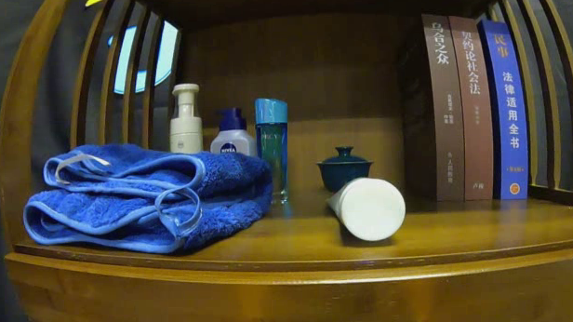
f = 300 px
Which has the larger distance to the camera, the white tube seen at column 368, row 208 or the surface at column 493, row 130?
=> the surface at column 493, row 130
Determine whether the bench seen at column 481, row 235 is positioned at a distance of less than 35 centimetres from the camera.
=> yes
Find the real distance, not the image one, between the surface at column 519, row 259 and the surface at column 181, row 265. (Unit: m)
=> approx. 0.178 metres
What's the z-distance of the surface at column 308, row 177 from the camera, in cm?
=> approx. 49.9 centimetres
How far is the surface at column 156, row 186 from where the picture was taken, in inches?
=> approx. 7.4 inches
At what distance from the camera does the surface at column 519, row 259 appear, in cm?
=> approx. 11.3 centimetres
